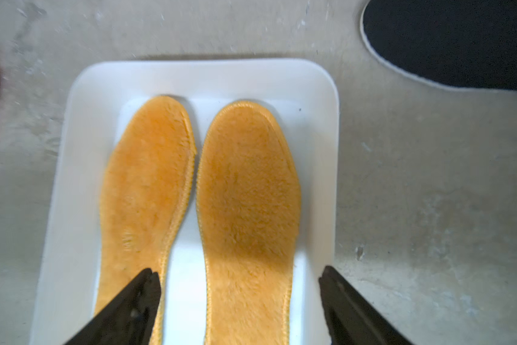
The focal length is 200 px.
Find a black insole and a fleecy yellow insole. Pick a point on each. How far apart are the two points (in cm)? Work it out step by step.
Black insole: at (447, 30), depth ≈ 15.0 cm
Fleecy yellow insole: at (248, 185), depth ≈ 15.2 cm
Gap across the image ≈ 18.2 cm
Depth gap = 15.2 − 15.0 = 0.2 cm
Distance = √(gap across the image² + depth gap²) = √(18.2² + 0.2²) = 18.2 cm
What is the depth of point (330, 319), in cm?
8.2
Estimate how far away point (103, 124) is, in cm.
17.1
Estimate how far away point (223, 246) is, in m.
0.148
